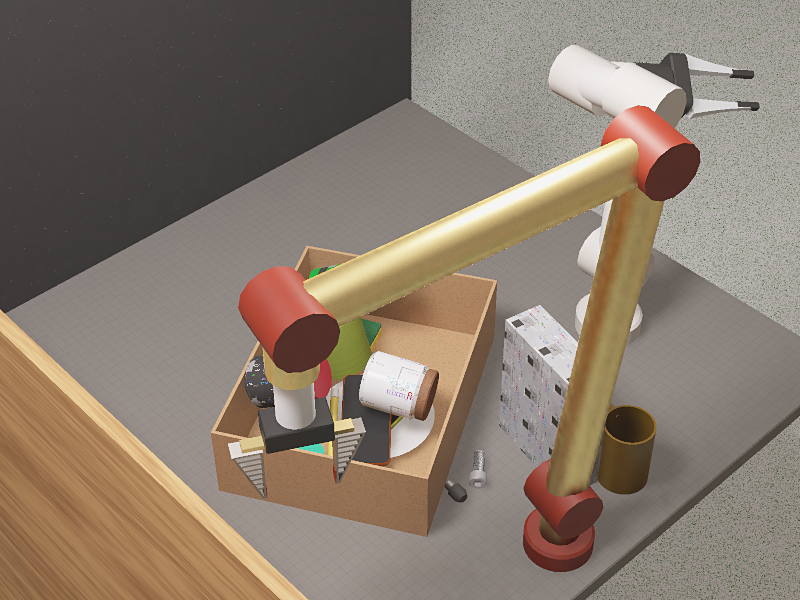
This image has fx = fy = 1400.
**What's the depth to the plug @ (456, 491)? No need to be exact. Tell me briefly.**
Looks like 1.9 metres.

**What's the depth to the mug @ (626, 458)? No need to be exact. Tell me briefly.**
Looks like 1.9 metres.

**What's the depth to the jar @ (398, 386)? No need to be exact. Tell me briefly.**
Looks like 1.9 metres.

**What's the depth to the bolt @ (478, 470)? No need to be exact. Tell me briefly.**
Looks like 1.9 metres.

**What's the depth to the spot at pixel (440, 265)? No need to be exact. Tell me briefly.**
Looks like 1.4 metres.

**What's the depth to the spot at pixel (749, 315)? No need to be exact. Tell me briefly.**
Looks like 2.2 metres.

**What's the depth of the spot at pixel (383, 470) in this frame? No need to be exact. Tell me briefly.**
The depth is 1.8 metres.

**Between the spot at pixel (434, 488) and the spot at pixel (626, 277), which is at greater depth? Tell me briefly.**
It's the spot at pixel (434, 488).

